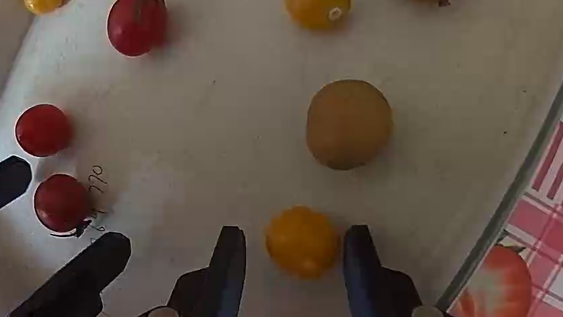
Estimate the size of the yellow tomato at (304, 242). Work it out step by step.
Real size ~ 2.2 cm
Opposite edges: (277, 215), (330, 268)
Size in pixels = sqrt((330 - 277)**2 + (268 - 215)**2) = 75 px
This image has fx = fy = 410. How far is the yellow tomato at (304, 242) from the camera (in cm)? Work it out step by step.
Distance from the camera = focal length * real size / size in pixels = 410 * 2.2 / 75 = 12.0 cm
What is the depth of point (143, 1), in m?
0.129
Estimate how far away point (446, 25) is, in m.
0.122
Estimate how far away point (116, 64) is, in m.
0.151
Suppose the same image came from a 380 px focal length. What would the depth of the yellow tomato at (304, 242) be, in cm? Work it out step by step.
Distance from the camera = focal length * real size / size in pixels = 380 * 2.2 / 75 = 11.1 cm
